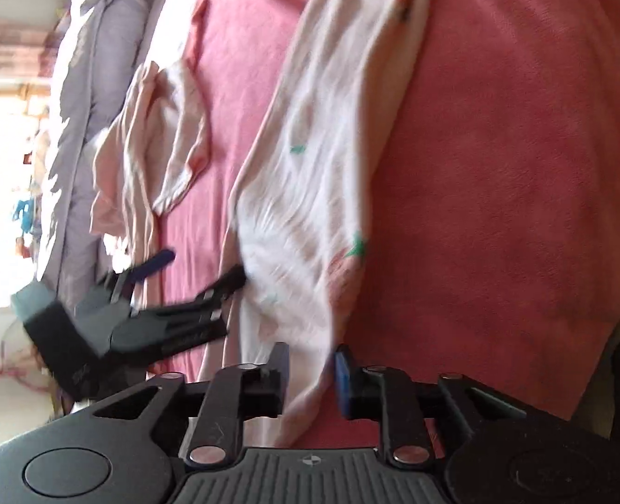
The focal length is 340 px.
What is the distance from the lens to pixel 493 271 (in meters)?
0.12

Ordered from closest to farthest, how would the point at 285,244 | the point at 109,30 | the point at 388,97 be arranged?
the point at 388,97
the point at 285,244
the point at 109,30

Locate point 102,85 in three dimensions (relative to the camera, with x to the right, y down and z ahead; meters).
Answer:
(-0.548, -0.450, 0.722)

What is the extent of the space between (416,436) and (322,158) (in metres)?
0.15

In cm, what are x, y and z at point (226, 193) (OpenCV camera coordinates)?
(-7.0, -4.9, 28.1)

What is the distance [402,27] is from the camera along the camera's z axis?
0.14 metres

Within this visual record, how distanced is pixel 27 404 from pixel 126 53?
2.64m

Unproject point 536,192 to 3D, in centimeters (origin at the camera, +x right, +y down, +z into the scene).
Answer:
(8.4, -2.4, 10.8)

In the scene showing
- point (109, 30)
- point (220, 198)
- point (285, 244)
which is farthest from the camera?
point (109, 30)

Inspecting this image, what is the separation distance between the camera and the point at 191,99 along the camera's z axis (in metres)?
0.34

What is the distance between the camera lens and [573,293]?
99 millimetres

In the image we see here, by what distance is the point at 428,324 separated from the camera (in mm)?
144

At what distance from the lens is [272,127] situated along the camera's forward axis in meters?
0.21

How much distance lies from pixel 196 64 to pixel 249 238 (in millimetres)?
297

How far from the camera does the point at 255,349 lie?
0.23 meters

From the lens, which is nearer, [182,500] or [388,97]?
[182,500]

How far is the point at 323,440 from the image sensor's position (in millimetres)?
188

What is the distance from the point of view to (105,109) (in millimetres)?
752

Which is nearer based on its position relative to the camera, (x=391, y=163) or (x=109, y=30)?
(x=391, y=163)

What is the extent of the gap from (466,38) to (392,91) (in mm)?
45

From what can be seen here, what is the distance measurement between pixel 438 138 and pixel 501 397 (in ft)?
0.36

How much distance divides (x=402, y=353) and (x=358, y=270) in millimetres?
45

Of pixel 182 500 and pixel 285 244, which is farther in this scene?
pixel 285 244
